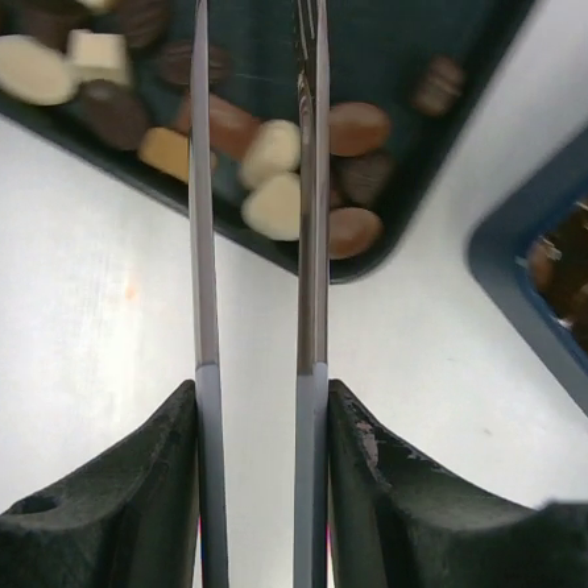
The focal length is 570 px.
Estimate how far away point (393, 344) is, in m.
0.321
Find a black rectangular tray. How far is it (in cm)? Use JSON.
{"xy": [388, 36], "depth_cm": 28.3}
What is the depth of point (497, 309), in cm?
32.2
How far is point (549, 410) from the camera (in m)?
0.340
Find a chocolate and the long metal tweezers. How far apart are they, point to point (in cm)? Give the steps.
Chocolate: pixel (357, 119), depth ≈ 27.4 cm
Long metal tweezers: pixel (210, 438), depth ≈ 13.0 cm
Difference across the image ≈ 13.5 cm
Depth difference = 27.4 - 13.0 = 14.4 cm
Straight-line distance = sqrt(difference across the image^2 + depth difference^2) = sqrt(13.5^2 + 14.4^2) = 19.7 cm
